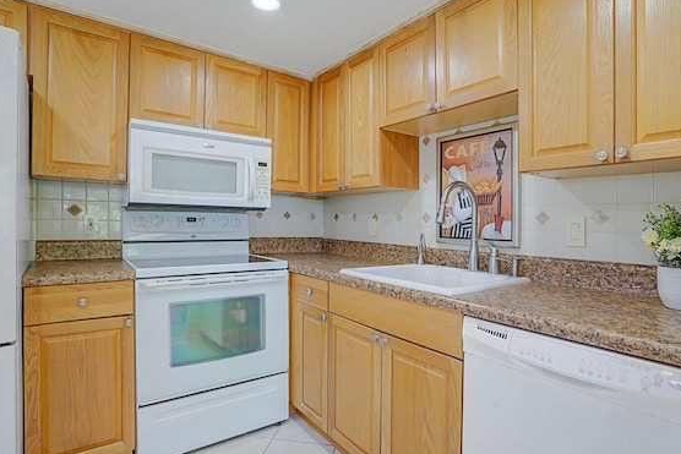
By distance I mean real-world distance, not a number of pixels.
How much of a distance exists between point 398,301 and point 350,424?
66cm

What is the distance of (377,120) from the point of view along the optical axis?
2.08m

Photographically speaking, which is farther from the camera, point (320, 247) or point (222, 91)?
point (320, 247)

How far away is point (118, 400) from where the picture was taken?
5.71 ft

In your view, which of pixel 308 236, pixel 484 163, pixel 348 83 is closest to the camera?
pixel 484 163

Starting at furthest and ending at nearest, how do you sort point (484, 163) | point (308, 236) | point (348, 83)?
point (308, 236) → point (348, 83) → point (484, 163)

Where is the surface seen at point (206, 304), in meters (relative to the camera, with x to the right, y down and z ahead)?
(-0.66, 0.38, 1.93)

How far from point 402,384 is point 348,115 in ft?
4.98

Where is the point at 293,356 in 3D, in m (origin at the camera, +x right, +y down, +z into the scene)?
(-0.26, 0.72, 2.18)

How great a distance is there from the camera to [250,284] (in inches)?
80.3

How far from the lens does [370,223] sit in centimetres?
256

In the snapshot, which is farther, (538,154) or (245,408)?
(245,408)

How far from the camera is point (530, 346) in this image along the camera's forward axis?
1031 mm

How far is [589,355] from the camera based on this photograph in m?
0.92

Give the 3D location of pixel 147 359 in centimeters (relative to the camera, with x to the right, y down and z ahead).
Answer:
(-87, 59, 179)

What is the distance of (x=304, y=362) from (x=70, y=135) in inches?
64.3

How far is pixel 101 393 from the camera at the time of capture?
5.59 feet

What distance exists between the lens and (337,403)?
182 centimetres

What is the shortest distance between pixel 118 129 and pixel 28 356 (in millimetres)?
1120

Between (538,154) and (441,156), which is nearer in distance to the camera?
(538,154)

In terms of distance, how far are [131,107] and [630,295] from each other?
7.80 feet

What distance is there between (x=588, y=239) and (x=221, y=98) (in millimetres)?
2021

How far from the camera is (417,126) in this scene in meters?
2.00
